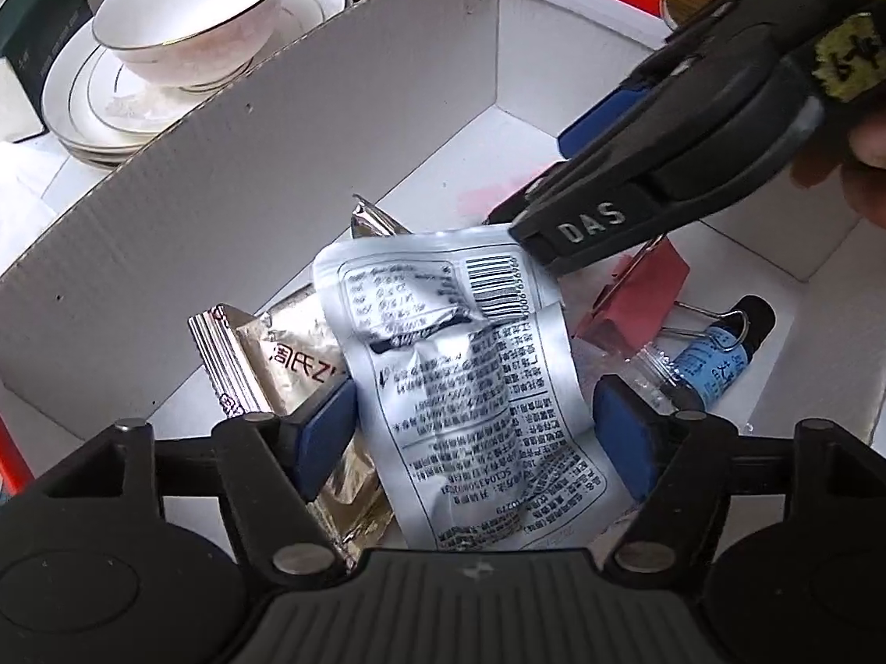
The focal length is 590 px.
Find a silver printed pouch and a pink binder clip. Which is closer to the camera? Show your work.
Silver printed pouch: at (475, 376), depth: about 14.1 cm
Pink binder clip: at (639, 290), depth: about 22.6 cm
Comparison: 14.1 < 22.6
Closer: silver printed pouch
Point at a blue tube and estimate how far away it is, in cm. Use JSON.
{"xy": [717, 360], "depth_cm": 21.2}
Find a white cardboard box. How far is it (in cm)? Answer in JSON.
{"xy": [327, 134], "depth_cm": 23.4}
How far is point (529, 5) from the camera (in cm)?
26.4
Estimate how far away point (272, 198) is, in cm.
22.6
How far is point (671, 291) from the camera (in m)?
0.233
